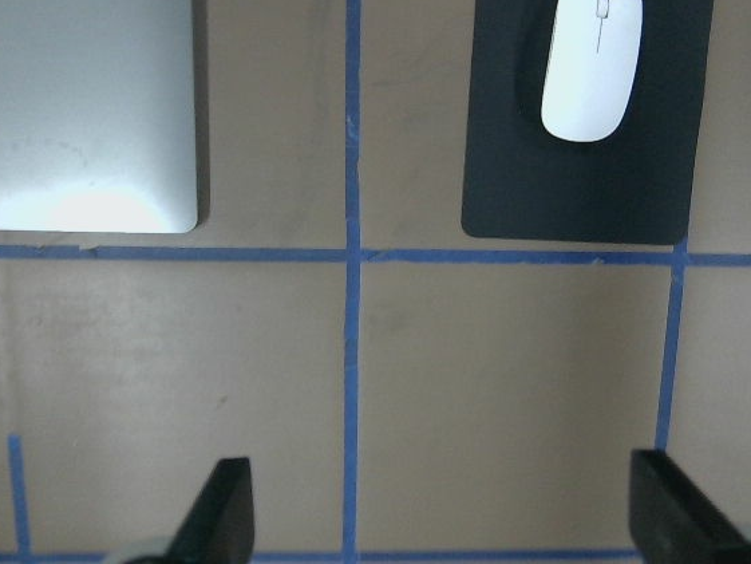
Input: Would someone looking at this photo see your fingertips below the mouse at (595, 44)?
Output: Yes.
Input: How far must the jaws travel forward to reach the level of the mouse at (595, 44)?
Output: Along where the gripper points, the separation between its tips and the mouse at (595, 44) is 25.6 cm.
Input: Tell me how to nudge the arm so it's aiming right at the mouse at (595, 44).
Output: To face the mouse at (595, 44) head-on, the hand should translate 11.9 cm to the right and 16.3 cm up.
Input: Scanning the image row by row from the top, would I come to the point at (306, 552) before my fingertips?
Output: No.
